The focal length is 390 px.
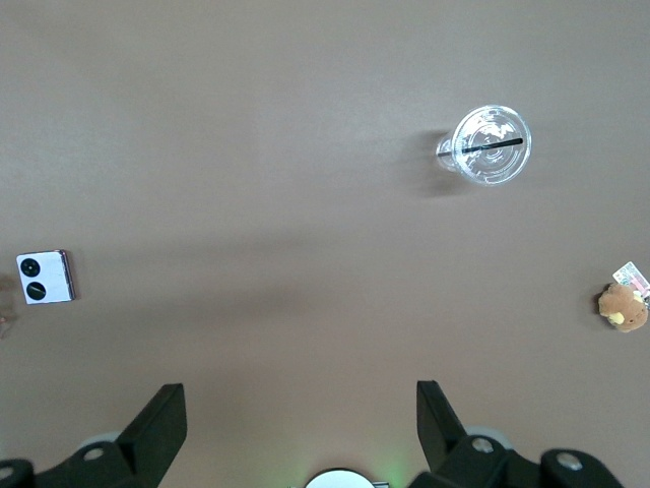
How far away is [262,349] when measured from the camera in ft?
2.218

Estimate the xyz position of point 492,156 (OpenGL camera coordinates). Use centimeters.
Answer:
(20.1, 10.9, -47.7)

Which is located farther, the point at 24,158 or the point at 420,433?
the point at 24,158

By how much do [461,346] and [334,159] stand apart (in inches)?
15.01

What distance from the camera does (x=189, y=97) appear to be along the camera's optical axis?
0.603 meters

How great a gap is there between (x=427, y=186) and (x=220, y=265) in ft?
1.176

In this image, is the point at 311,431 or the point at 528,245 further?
the point at 311,431

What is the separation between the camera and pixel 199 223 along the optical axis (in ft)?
2.091

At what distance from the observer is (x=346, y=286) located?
654 millimetres

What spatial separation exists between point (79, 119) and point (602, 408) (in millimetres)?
1004

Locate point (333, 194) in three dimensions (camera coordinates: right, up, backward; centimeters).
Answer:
(1.0, 8.1, -62.7)

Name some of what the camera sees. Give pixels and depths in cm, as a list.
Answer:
- phone (45, 278): 63.8 cm

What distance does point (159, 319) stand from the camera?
0.668 meters

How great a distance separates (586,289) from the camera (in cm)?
65.0

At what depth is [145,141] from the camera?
615 mm

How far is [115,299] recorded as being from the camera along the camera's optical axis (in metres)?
0.662

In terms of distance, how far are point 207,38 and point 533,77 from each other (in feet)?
1.629

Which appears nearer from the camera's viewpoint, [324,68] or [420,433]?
[420,433]
